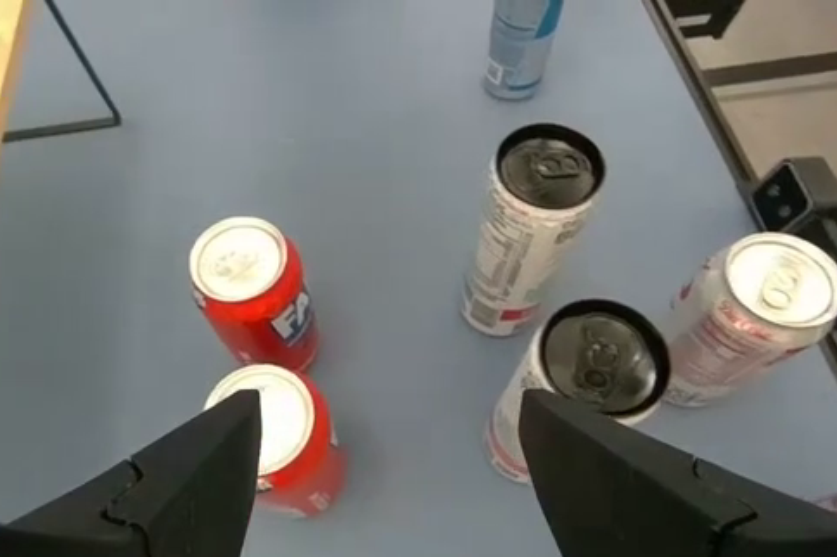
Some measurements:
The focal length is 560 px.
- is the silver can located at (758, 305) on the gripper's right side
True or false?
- True
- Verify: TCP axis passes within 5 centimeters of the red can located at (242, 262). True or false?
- False
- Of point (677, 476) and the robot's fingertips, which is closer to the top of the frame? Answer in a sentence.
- The robot's fingertips are nearer the top of the frame than point (677, 476).
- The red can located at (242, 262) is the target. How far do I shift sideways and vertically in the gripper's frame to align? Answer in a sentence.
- The gripper should go 63 millimeters to the left and 21 millimeters down.
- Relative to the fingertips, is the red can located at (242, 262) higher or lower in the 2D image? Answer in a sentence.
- The red can located at (242, 262) is higher in the 2D image.
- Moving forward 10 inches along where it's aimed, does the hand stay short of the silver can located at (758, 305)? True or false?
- False
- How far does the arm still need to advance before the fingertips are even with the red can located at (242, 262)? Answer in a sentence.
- The forward distance from the fingertips along the gripper's axis to the red can located at (242, 262) is 199 millimeters.
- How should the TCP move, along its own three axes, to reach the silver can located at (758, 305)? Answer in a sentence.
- It's 195 millimeters to the right, 33 millimeters down and 161 millimeters forward.
